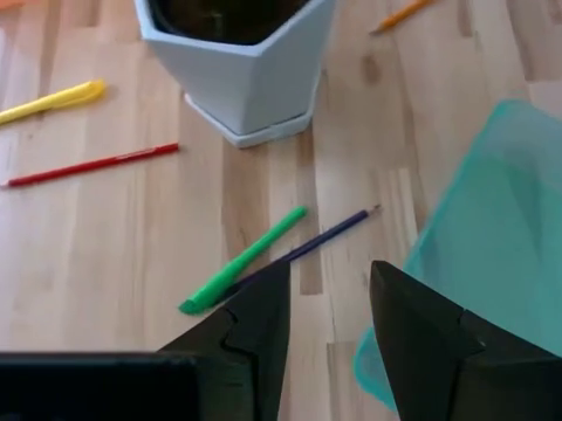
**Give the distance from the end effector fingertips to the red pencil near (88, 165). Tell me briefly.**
The red pencil near (88, 165) is 33.1cm away.

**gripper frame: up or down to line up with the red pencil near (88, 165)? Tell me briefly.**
Shift down.

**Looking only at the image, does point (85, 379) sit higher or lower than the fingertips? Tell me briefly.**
In the image, point (85, 379) appears lower than the fingertips.

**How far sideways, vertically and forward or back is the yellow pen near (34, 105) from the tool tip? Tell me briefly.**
Move 27.5cm to the left, 2.9cm up and 28.7cm forward.

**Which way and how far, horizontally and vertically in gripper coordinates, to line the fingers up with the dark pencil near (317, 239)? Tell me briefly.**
You'd move 0.3cm to the right and 8.1cm down.

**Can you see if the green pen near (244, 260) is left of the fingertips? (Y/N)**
Y

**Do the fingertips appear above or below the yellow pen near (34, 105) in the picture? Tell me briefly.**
In the picture, the fingertips are below the yellow pen near (34, 105).

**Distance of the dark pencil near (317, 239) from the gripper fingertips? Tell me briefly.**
Roughly 22.7cm.

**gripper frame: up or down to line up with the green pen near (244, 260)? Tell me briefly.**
It's down in the gripper's frame.

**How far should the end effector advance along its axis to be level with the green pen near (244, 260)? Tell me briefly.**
Around 19.7cm forward.

